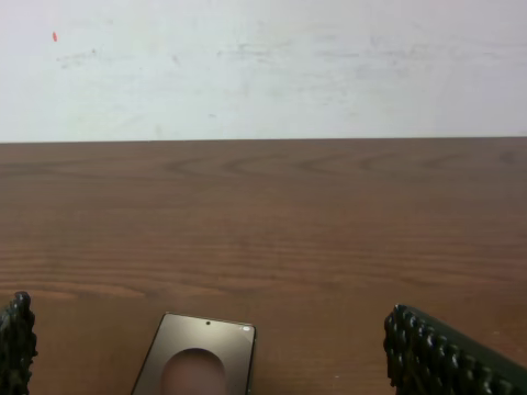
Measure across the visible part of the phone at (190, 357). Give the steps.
Physical size ≈ 7.4 cm
Edges: (149, 353), (251, 365)
Size in pixels = √((251 - 149)² + (365 - 353)²) = 103 px
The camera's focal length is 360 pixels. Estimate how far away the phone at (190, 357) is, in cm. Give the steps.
Distance from the camera = focal length × physical size / size in pixels = 360 × 7.4 / 103 = 25.9 cm
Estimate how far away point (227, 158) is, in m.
0.558
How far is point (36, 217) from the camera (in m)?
0.415
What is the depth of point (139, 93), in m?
0.570
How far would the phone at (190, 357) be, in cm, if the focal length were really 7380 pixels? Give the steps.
Distance from the camera = focal length × physical size / size in pixels = 7380 × 7.4 / 103 = 530.2 cm
